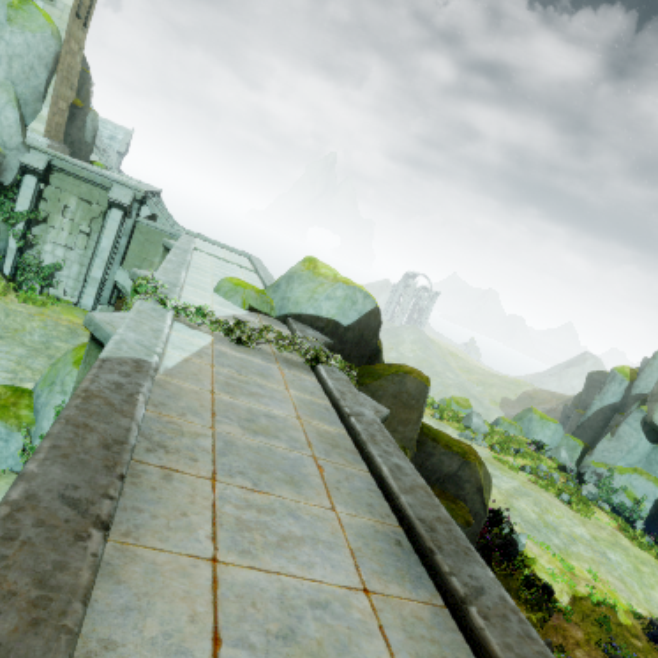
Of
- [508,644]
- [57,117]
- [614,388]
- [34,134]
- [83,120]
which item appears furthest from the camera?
[614,388]

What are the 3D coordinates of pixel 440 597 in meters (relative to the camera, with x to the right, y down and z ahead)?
(1.02, 2.44, 4.90)

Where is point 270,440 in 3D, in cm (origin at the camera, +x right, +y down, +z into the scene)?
(-71, 141, 705)

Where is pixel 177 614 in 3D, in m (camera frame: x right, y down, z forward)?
(-0.96, 1.83, 3.55)

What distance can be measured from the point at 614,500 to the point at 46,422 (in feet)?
105

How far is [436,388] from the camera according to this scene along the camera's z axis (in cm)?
7137

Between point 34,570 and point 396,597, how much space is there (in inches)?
111

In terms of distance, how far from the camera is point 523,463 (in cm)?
3135

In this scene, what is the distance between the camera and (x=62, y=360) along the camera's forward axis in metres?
13.5

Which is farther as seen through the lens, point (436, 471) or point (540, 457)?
point (540, 457)

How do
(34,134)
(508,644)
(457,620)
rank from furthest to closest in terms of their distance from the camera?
(34,134) → (457,620) → (508,644)

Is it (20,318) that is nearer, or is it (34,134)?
(20,318)

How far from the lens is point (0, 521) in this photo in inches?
137

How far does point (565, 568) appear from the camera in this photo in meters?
19.8

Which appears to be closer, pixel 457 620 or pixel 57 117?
pixel 457 620

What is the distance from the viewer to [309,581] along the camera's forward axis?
14.5 ft

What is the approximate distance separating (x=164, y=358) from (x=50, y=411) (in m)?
5.22

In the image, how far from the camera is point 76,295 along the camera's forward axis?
2698 centimetres

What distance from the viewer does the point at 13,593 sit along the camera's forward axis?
2.97m

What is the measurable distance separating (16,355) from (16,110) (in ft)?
36.2

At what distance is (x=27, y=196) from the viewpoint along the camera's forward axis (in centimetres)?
2541

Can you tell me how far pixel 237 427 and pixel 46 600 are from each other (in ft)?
13.3

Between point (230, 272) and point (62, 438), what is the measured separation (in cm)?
1787
